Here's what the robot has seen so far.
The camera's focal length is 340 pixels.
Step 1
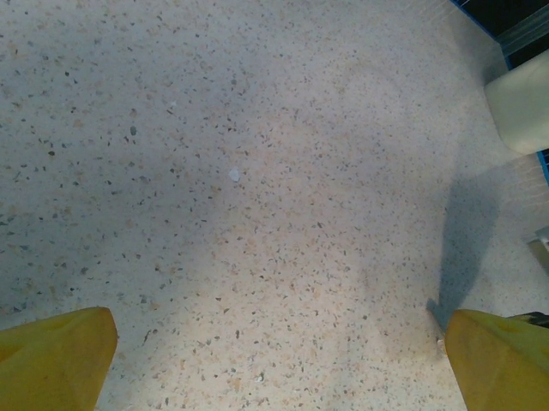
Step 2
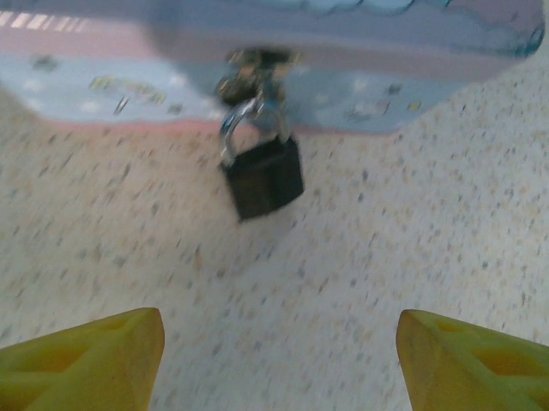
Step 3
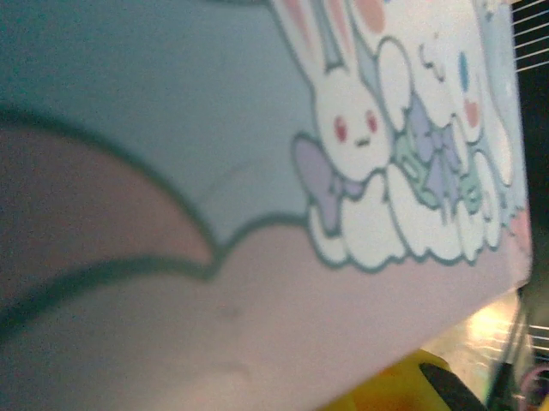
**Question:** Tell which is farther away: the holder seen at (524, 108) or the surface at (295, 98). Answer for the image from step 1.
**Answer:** The holder seen at (524, 108)

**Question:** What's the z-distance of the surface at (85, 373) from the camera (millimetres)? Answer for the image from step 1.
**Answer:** 81 millimetres

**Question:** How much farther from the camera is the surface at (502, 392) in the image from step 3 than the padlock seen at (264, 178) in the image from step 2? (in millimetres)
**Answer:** 248 millimetres

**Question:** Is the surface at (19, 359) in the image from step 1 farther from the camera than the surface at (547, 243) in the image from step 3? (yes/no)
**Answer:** No

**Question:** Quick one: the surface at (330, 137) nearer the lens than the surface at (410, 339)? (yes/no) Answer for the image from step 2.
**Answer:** No

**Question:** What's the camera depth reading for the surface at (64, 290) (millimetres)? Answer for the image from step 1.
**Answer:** 143 millimetres

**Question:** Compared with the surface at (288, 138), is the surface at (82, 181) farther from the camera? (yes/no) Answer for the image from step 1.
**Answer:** No

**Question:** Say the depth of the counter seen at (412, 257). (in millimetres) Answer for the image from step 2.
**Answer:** 164 millimetres

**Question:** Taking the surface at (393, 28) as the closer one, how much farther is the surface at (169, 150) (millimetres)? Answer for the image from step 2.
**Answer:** 56 millimetres

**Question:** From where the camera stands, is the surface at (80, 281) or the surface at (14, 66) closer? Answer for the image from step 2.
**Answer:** The surface at (14, 66)

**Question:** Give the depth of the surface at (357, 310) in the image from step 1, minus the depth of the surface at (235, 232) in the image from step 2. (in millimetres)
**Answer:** 90 millimetres

